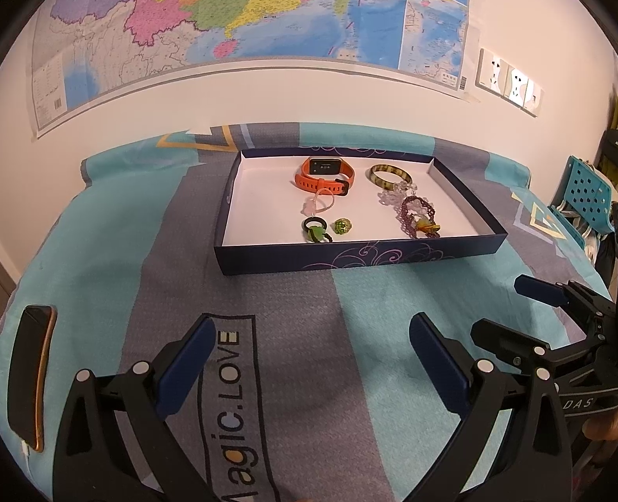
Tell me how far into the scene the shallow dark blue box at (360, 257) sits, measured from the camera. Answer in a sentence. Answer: The camera sees the shallow dark blue box at (360, 257) at a depth of 189 mm.
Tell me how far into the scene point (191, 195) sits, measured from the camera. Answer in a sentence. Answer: The camera sees point (191, 195) at a depth of 260 mm.
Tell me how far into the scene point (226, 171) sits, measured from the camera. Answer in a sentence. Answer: The camera sees point (226, 171) at a depth of 302 mm.
